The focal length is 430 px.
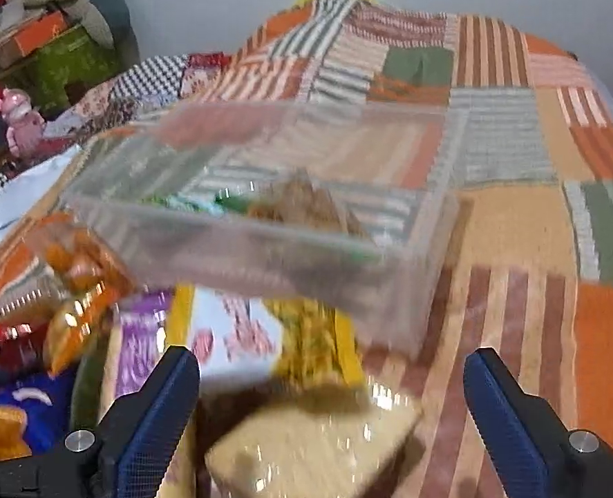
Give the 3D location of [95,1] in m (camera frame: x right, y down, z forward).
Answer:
(-0.873, -1.004, 1.372)

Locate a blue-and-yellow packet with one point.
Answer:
(10, 418)

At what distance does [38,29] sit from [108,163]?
1.487 m

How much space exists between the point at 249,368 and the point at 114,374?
0.069 meters

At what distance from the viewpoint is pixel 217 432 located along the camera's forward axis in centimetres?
17.1

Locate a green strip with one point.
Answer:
(231, 200)

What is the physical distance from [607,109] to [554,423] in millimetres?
559

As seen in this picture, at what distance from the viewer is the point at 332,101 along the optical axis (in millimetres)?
563

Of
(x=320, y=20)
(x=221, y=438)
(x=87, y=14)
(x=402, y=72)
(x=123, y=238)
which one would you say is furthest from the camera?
(x=87, y=14)

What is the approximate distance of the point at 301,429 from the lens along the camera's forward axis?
0.501 ft

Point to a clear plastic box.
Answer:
[410, 267]

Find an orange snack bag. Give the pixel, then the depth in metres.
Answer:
[79,267], 0.246 metres

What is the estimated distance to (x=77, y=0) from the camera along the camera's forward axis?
133.0 cm

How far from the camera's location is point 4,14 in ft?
3.778

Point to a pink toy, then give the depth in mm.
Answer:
[16, 122], 916 mm

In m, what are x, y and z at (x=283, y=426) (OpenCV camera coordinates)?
(-0.009, 0.068, 0.154)

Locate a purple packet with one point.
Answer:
(142, 343)

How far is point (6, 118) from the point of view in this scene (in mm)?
898

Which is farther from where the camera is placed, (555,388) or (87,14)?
(87,14)

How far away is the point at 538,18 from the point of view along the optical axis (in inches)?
48.25

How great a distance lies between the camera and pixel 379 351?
0.740 feet

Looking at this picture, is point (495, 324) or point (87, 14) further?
point (87, 14)

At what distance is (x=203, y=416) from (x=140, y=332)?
4.7 centimetres
